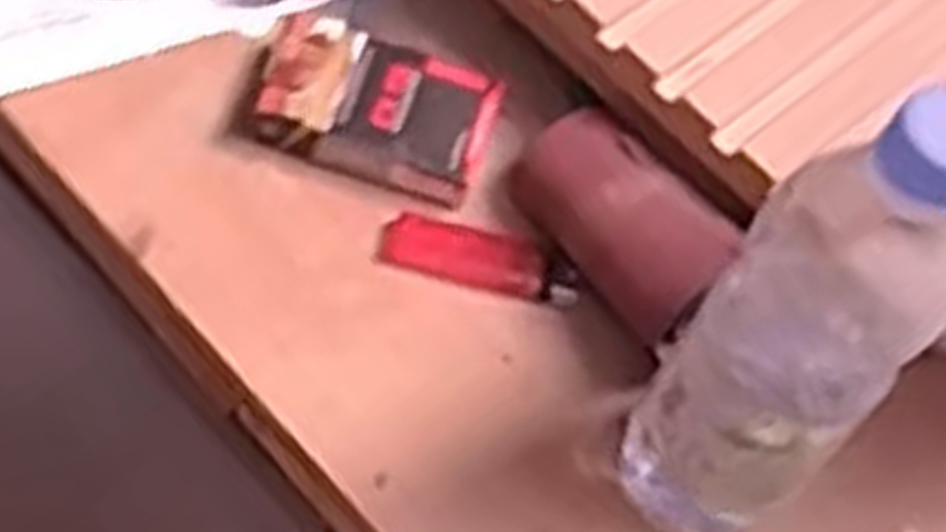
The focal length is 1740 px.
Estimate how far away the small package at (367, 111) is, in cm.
73.6
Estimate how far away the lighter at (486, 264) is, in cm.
71.4
